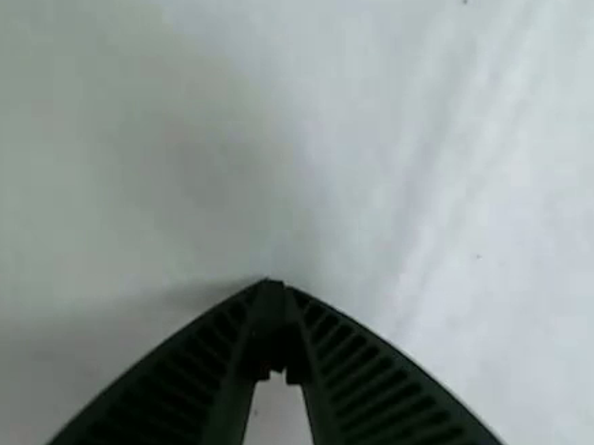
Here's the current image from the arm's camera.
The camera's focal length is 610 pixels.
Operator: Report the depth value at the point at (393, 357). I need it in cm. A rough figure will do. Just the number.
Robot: 10
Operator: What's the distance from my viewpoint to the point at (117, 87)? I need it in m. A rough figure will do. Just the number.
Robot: 0.11
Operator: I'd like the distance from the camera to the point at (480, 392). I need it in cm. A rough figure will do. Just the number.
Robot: 13
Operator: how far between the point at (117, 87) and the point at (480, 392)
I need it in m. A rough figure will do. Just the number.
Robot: 0.09
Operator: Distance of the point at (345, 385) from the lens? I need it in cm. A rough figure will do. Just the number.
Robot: 10
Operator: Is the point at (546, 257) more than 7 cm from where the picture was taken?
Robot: yes
